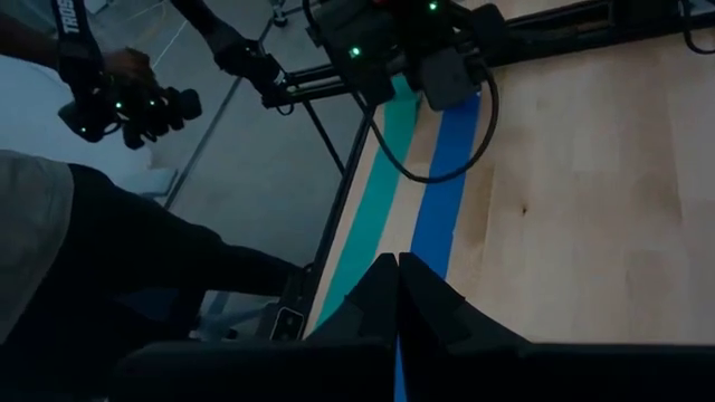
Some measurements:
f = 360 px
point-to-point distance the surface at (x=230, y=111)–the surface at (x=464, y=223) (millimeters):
2321
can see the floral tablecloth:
no
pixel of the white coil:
not visible
